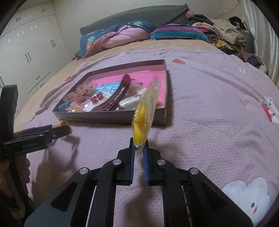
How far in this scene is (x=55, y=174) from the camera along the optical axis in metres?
0.135

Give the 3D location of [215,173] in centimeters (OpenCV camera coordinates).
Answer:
(9.8, 7.6, 9.4)

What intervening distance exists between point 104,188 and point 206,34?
1623mm

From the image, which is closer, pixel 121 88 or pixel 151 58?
pixel 121 88

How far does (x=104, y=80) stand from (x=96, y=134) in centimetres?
23.9

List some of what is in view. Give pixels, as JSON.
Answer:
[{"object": "yellow-ring bag", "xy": [144, 113]}]

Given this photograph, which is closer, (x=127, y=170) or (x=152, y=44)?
(x=127, y=170)

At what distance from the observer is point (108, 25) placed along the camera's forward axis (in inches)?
56.46

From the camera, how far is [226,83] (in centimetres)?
20.6

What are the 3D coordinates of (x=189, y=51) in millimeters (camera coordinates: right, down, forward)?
(258, -319, 432)

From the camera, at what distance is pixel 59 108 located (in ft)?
0.795

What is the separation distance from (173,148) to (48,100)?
20.86 inches

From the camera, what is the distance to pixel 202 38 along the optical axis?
2.422 feet

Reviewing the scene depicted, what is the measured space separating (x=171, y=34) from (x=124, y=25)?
61.8cm

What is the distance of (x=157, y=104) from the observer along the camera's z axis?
21.1cm

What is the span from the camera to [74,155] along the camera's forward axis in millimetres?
162

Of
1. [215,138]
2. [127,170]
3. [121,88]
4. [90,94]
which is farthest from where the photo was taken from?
[90,94]

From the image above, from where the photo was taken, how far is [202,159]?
0.375 feet
